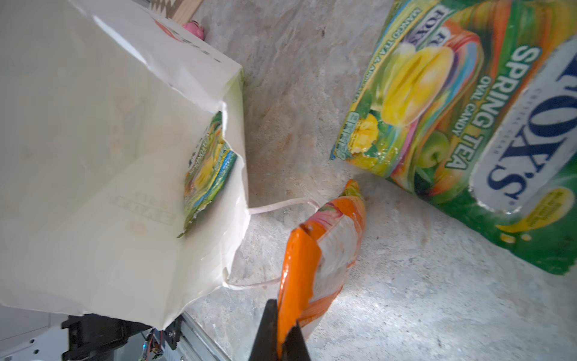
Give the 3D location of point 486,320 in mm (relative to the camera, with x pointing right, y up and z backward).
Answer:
(145, -81, -141)

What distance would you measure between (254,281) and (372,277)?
16.4cm

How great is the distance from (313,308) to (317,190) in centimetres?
15.0

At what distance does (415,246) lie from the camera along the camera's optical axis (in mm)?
169

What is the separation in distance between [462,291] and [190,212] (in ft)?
0.882

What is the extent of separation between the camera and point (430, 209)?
0.164m

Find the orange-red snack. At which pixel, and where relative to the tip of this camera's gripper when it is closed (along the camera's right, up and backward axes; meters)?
(325, 247), offset (0.022, 0.028, 0.004)

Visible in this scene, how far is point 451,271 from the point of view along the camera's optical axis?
0.504ft

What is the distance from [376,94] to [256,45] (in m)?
0.221

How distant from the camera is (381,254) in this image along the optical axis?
0.607 ft

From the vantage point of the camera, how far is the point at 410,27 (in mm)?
149

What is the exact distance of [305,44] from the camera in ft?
0.800

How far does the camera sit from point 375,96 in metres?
0.162

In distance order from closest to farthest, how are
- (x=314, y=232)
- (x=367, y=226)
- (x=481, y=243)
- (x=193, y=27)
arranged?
(x=314, y=232) < (x=481, y=243) < (x=367, y=226) < (x=193, y=27)

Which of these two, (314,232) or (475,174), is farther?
(475,174)

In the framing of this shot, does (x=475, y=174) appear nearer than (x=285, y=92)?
Yes

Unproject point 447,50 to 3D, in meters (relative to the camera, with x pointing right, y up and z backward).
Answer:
(0.112, 0.089, -0.134)

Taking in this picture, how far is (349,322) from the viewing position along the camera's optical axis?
0.201 meters
